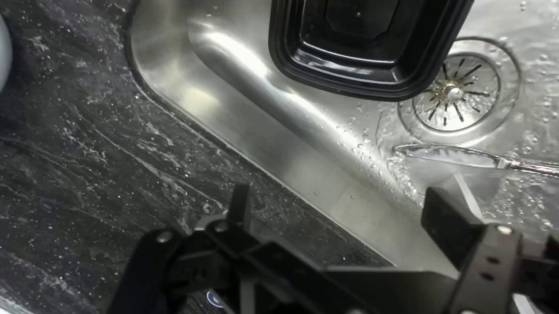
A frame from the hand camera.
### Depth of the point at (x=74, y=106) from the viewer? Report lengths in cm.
24.6 cm.

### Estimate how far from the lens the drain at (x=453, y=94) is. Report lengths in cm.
33.0 cm.

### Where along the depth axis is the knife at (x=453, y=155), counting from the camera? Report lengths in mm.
359 mm.

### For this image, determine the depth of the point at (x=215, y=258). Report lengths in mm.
111 mm.

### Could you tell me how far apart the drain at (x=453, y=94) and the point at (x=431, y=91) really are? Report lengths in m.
0.022 m.

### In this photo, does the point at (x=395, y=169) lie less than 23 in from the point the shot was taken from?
Yes.

